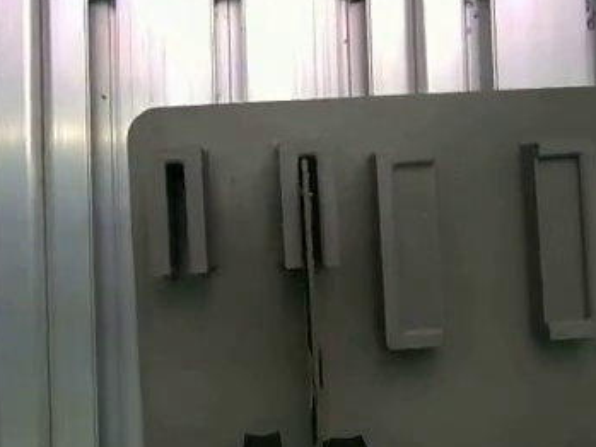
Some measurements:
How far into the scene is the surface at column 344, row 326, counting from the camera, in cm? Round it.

21 cm

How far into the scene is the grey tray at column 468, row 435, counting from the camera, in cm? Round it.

21 cm

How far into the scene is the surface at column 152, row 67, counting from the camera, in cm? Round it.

21 cm

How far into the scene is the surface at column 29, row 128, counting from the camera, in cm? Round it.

21 cm

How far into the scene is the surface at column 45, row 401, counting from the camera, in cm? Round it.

21 cm

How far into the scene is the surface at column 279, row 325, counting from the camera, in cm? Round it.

21 cm

